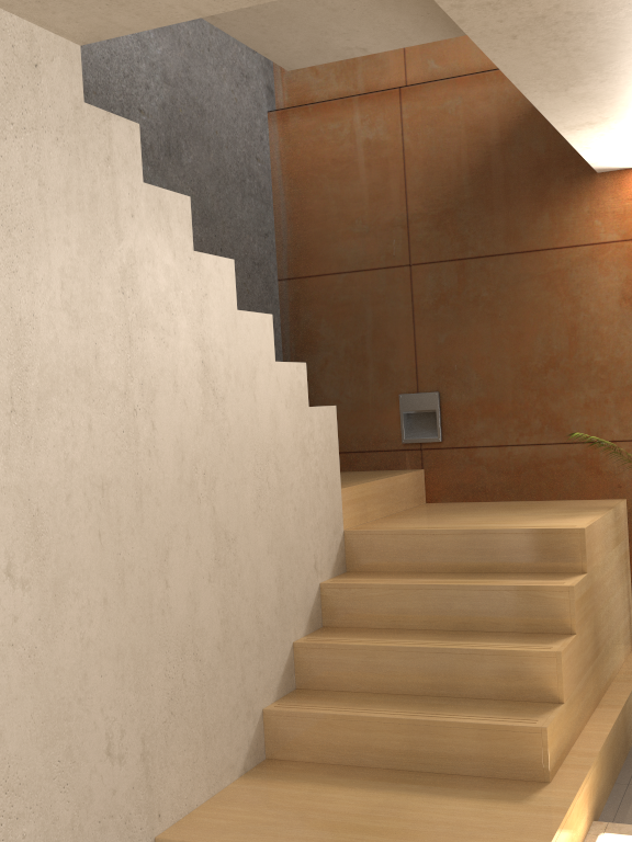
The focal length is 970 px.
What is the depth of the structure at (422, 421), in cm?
515.1
